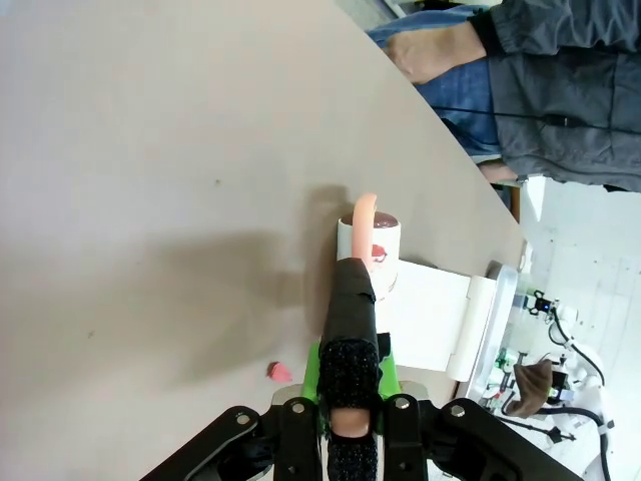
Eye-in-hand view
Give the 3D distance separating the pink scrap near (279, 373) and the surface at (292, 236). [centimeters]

About 9.9 centimetres apart.

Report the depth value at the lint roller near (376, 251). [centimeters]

Close to 24.1 centimetres.

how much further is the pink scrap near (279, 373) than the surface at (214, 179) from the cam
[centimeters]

The gap is 6.6 centimetres.

